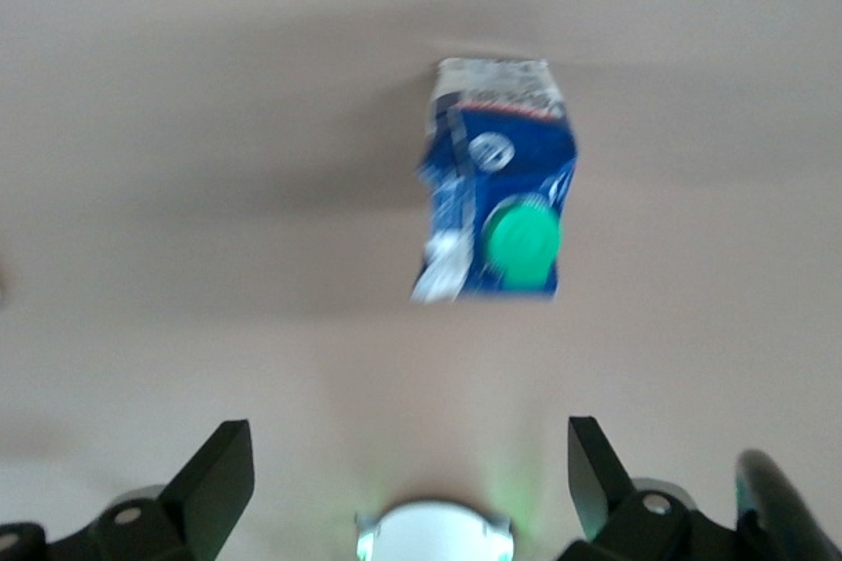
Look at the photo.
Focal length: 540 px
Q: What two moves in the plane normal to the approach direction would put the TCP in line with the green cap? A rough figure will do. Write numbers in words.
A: Right two inches and up two inches.
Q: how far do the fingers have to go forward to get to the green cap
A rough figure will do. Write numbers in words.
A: Three inches.
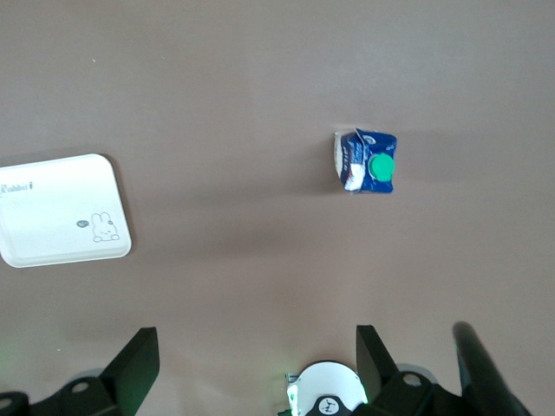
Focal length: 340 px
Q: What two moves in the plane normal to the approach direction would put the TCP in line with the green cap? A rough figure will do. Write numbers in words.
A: Right six inches and up three inches.
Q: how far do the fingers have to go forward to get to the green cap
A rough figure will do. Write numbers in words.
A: Eleven inches.
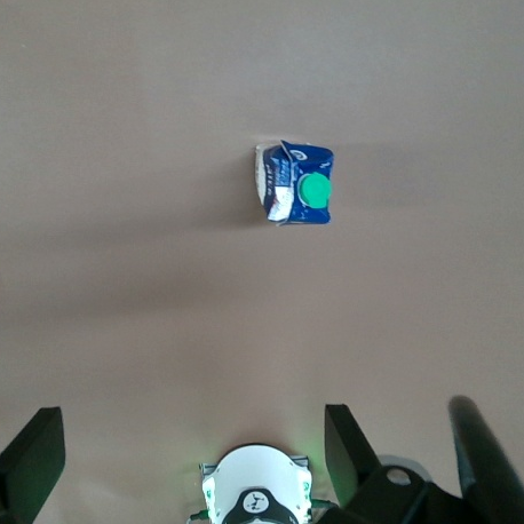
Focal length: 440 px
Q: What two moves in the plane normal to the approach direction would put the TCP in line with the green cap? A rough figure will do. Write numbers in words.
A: Right four inches and up three inches.
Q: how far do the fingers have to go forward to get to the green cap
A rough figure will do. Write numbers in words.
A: Eleven inches.
